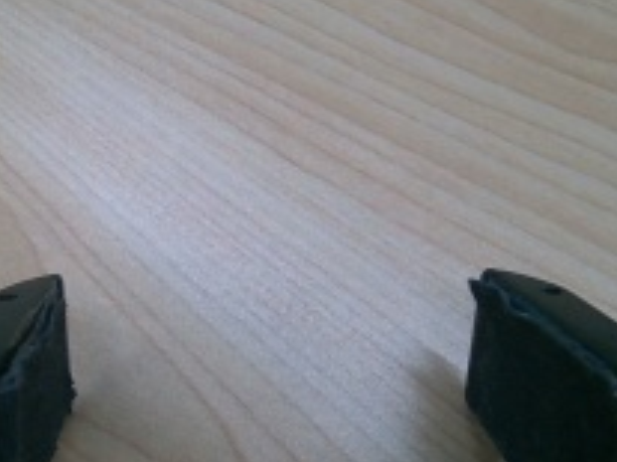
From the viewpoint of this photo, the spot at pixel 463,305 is 12.0 cm away.
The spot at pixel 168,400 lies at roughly 10.2 cm from the camera.
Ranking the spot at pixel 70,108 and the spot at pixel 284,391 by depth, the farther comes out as the spot at pixel 70,108.
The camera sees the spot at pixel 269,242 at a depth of 12.2 cm.
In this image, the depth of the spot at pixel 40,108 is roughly 13.4 cm.
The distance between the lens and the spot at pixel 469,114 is 14.7 cm.
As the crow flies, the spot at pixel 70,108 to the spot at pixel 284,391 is 7.6 cm.
